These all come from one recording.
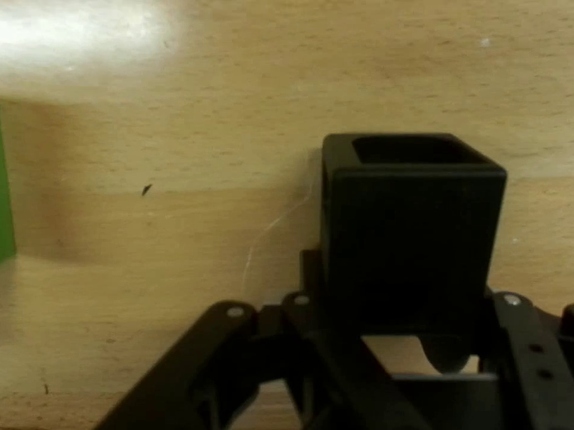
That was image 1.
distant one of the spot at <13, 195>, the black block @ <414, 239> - The spot at <13, 195>
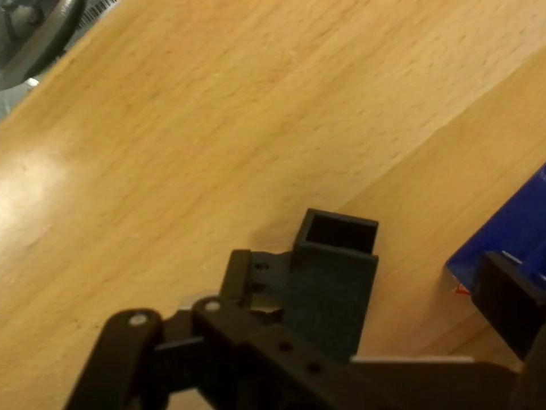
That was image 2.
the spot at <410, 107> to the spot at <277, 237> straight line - 7.9 centimeters
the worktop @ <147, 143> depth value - 16.5 centimeters
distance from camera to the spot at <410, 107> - 16.9 centimeters
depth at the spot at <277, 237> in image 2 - 18.6 centimeters
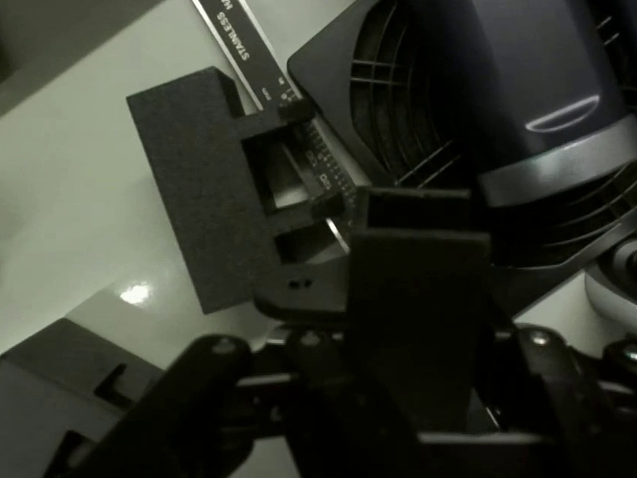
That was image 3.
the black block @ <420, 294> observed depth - 13.7 centimeters
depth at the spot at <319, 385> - 10.1 centimeters
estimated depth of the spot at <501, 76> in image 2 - 16.8 centimeters
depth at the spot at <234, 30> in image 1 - 14.4 centimeters
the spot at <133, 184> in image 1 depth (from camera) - 16.7 centimeters
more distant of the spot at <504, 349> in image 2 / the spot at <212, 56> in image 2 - The spot at <504, 349> in image 2
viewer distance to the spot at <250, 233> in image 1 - 17.0 centimeters
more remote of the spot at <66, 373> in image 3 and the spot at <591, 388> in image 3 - The spot at <66, 373> in image 3
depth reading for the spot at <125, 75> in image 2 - 15.4 centimeters
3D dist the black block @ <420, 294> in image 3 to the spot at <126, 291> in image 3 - 13.8 centimeters
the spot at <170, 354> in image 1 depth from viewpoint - 10.1 centimeters
